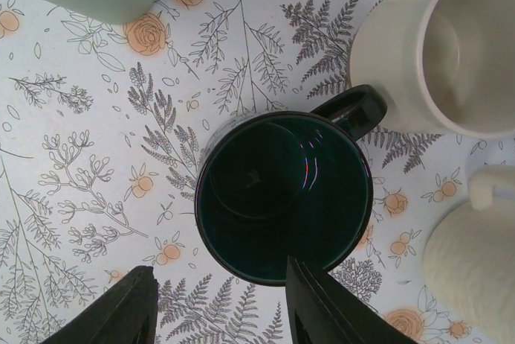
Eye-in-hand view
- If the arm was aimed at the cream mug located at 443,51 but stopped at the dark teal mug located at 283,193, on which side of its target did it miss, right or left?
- left
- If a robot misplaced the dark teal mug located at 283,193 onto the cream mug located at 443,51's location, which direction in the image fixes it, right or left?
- left
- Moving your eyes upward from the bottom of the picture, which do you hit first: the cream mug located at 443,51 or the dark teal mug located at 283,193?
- the dark teal mug
